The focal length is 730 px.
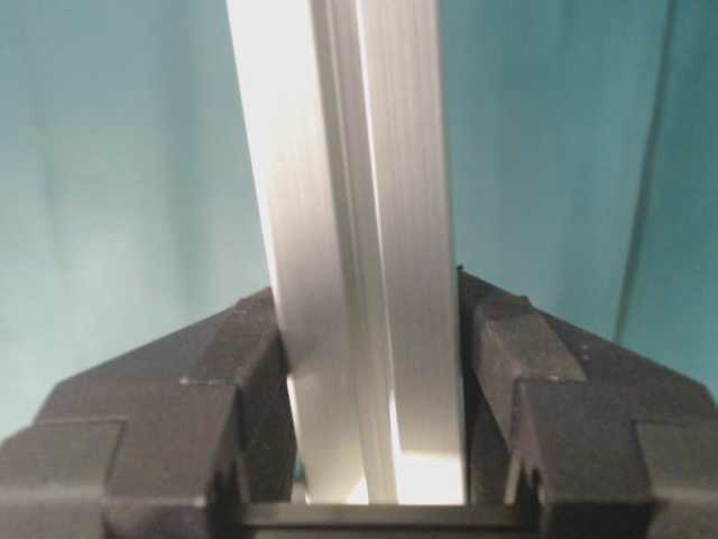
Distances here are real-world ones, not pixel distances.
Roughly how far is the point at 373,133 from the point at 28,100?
1.113ft

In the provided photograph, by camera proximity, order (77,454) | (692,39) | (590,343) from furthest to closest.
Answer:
(692,39)
(590,343)
(77,454)

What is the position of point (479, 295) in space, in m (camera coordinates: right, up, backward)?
(0.022, -0.003, -0.130)

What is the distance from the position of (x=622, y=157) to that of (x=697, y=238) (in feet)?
0.21

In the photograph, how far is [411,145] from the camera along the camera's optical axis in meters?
0.11

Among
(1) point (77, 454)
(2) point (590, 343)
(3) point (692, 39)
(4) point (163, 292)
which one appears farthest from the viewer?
(4) point (163, 292)

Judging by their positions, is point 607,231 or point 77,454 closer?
point 77,454

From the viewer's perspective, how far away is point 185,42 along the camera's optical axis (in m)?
0.38

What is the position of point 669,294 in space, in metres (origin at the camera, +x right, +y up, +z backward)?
(0.180, -0.008, -0.416)

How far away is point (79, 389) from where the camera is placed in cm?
9.2

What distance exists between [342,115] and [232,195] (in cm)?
30.9

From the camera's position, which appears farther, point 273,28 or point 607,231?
point 607,231

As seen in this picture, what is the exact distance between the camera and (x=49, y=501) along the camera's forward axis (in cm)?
7.3

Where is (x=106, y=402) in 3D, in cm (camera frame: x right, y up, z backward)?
(-3.0, -1.5, -8.9)

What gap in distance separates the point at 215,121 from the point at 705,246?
27.7 centimetres

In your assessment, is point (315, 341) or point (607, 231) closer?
point (315, 341)

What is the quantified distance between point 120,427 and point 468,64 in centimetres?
33.1

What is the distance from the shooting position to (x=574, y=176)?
0.40 metres

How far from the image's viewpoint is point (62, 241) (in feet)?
1.40

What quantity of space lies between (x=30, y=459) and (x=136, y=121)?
34.6cm

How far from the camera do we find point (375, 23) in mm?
106

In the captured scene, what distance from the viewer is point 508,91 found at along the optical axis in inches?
14.99

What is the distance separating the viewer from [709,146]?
0.38 m
